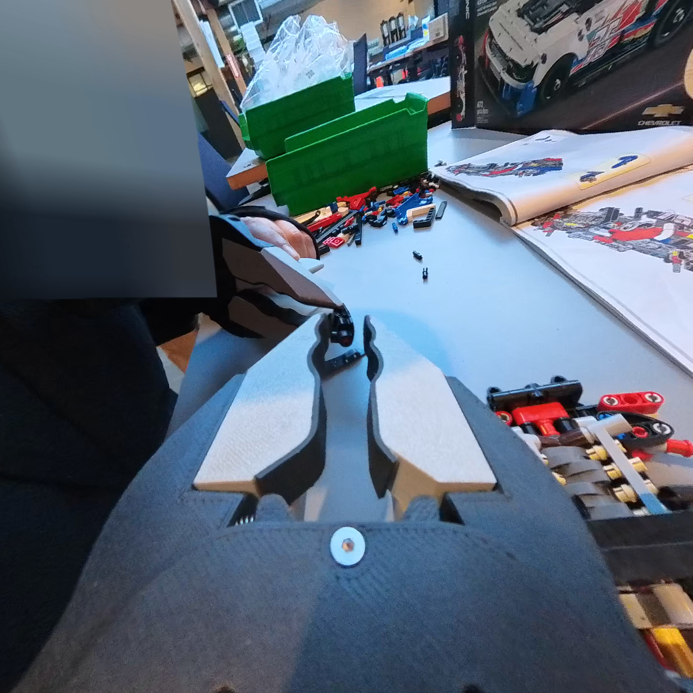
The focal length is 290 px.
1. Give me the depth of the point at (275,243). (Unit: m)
0.221 meters
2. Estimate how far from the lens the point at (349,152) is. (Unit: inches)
19.2 inches
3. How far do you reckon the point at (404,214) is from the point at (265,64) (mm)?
613 millimeters
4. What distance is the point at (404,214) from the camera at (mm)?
413 millimeters
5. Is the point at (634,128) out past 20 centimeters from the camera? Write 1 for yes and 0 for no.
1
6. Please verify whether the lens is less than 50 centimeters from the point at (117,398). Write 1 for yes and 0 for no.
1
